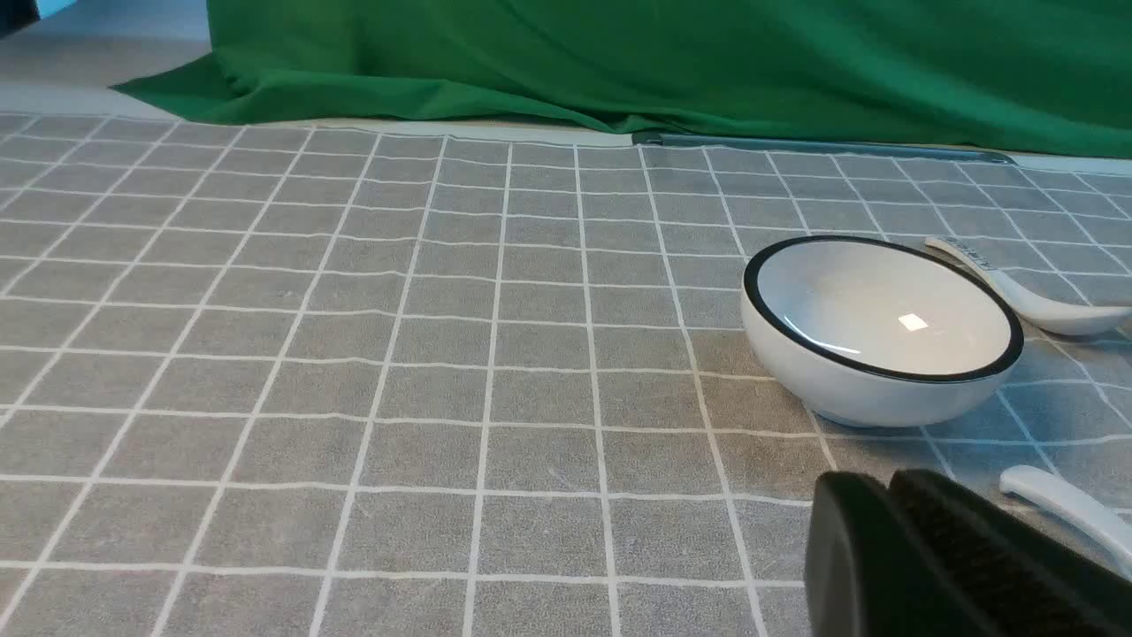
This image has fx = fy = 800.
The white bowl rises 5.4 centimeters from the table.
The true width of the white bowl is 11.0 centimeters.
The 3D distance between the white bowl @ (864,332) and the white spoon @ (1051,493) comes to 10.3 centimeters.
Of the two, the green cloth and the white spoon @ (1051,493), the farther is the green cloth.
